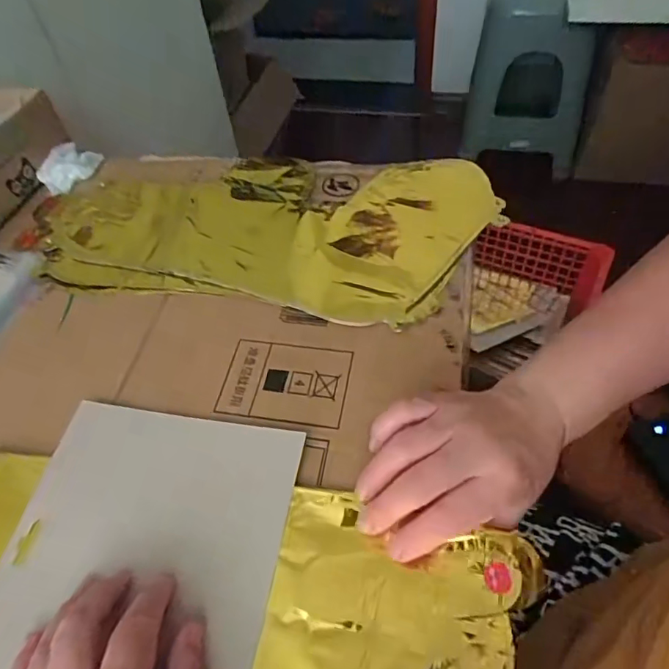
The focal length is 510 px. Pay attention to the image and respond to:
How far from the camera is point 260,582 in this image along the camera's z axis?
286mm

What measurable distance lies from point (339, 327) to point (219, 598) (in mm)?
202

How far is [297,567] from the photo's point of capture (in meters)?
0.29

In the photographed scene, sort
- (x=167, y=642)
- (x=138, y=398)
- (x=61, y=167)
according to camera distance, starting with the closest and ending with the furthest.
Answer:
(x=167, y=642)
(x=138, y=398)
(x=61, y=167)

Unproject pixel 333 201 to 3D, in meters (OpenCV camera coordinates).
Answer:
(-0.001, -0.130, 0.497)

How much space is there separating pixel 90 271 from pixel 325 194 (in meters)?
0.23

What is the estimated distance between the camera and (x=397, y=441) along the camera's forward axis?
11.39 inches

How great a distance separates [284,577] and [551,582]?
0.23m

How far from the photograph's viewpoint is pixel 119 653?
8.96 inches

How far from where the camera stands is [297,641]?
0.27 meters

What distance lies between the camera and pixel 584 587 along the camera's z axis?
38.3 cm

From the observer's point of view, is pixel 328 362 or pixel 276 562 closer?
pixel 276 562

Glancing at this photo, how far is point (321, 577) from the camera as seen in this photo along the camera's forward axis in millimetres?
286

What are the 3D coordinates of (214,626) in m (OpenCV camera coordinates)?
(-0.064, 0.155, 0.270)

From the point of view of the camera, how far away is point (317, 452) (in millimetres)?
335

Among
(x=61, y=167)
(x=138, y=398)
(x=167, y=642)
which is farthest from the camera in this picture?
(x=61, y=167)

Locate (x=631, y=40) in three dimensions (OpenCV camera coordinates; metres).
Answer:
(0.759, -0.751, 1.299)

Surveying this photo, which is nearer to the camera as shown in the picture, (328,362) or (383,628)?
(383,628)

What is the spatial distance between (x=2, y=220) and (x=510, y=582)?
0.56 m

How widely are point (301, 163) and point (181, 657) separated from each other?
1.476ft

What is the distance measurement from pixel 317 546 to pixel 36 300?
0.33m

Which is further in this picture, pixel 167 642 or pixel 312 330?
pixel 312 330

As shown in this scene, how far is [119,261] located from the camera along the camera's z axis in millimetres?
462
